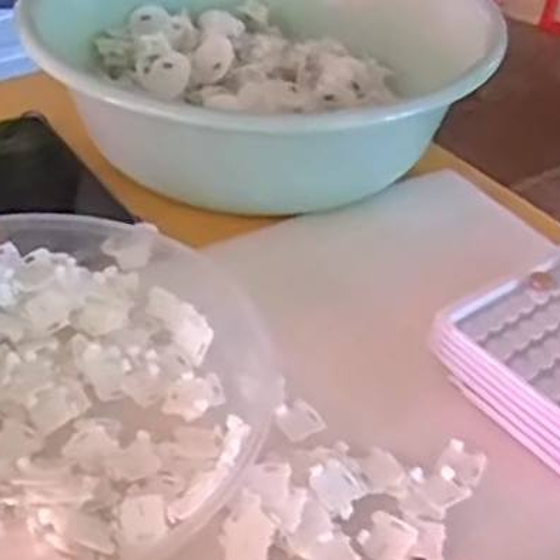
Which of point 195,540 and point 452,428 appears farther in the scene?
point 452,428

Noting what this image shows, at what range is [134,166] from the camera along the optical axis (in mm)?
555

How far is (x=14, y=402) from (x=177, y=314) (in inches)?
3.66

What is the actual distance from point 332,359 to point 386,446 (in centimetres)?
6.4

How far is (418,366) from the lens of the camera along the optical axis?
0.442 m

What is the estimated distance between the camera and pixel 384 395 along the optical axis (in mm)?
425

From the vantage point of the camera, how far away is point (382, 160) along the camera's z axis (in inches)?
21.89

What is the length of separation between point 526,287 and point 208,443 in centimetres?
18.0

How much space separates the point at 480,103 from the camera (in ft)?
7.236

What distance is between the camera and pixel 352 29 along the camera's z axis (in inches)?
26.21

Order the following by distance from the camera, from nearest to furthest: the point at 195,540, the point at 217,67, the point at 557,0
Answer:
1. the point at 195,540
2. the point at 217,67
3. the point at 557,0

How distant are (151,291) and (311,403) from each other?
10.6 cm

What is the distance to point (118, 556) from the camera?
0.334 meters

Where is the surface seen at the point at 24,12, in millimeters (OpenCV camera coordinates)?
(-155, -162, 541)

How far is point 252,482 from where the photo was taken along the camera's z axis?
0.361 metres

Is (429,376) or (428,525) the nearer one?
(428,525)

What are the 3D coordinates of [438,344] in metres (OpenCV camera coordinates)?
(0.077, 0.031, 0.420)

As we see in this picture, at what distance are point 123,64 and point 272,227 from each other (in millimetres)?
181

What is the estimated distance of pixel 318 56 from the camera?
2.045 feet

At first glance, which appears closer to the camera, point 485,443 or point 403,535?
point 403,535

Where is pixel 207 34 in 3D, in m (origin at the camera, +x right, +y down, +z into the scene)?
(-0.052, -0.172, 0.633)

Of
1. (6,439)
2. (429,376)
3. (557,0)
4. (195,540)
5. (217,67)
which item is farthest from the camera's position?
(557,0)

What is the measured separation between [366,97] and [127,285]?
242mm
